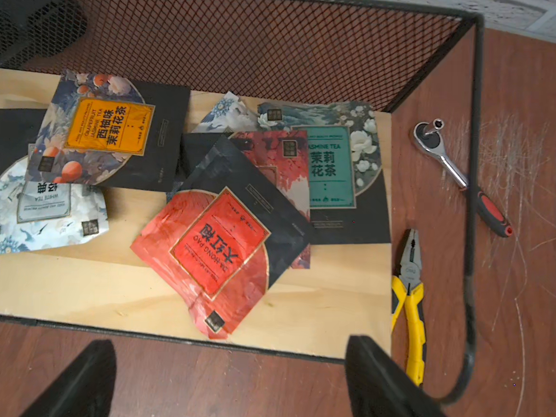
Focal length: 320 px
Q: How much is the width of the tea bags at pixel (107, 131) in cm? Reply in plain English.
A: Edge to edge, the tea bags at pixel (107, 131) spans 9.7cm.
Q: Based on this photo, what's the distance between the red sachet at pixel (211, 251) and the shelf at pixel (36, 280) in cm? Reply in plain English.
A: Taking depth into account, the red sachet at pixel (211, 251) and the shelf at pixel (36, 280) are 11.4cm apart.
